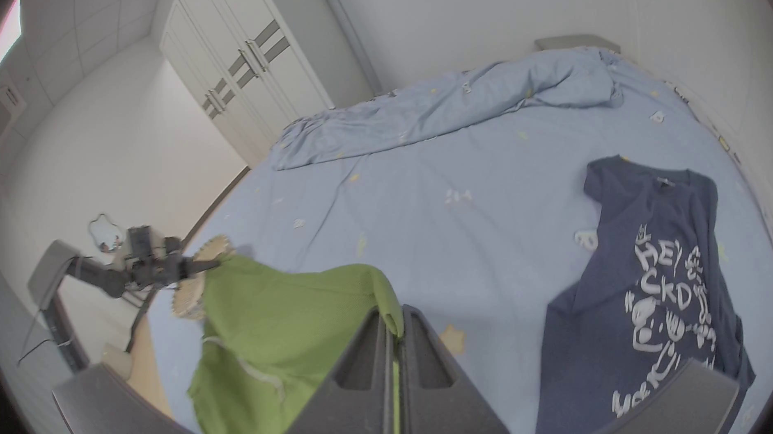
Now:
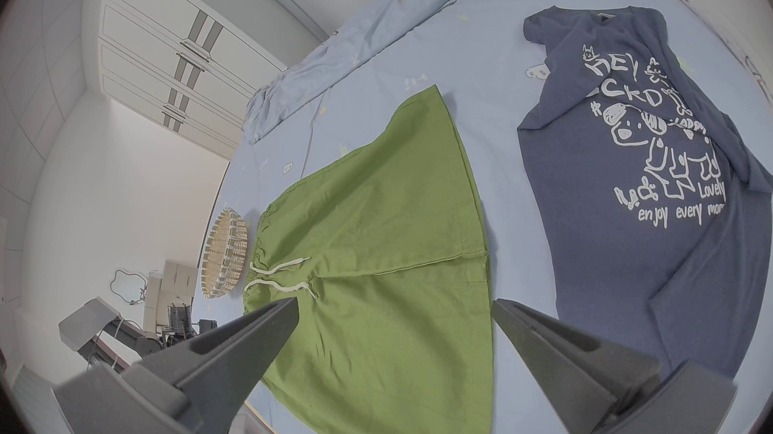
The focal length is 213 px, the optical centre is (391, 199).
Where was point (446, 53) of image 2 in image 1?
[498, 175]
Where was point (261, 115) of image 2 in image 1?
[293, 146]
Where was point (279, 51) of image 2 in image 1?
[332, 89]
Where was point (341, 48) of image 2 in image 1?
[392, 119]
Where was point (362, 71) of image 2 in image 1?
[405, 153]
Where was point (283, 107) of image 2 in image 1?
[317, 152]
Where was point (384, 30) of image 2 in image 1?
[440, 118]
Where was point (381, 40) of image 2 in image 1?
[433, 127]
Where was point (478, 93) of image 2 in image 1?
[520, 244]
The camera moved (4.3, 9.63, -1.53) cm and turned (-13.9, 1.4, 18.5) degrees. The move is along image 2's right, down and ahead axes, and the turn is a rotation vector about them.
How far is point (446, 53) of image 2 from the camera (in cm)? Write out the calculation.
Same point in image 1: (498, 175)
Lens distortion: too large to triangulate
Estimated depth ~ 36.1 cm
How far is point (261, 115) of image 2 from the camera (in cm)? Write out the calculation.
Same point in image 1: (293, 146)
Lens distortion: too large to triangulate
Estimated depth ~ 85.6 cm
